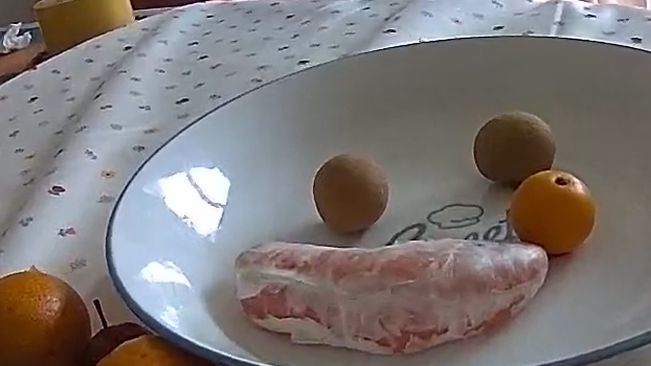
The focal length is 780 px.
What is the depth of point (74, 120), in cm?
42.0
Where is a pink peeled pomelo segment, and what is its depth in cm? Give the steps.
Location: (391, 297)
Endpoints: (238, 300), (535, 295)
Size in the image = √((535 − 238)² + (300 − 295)²) = 297 px
Physical size ≈ 8.2 cm
Depth = focal length × physical size ÷ size in the image = 780 × 8.2 ÷ 297 = 21.5 cm
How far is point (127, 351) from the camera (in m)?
0.170
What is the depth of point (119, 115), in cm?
39.3
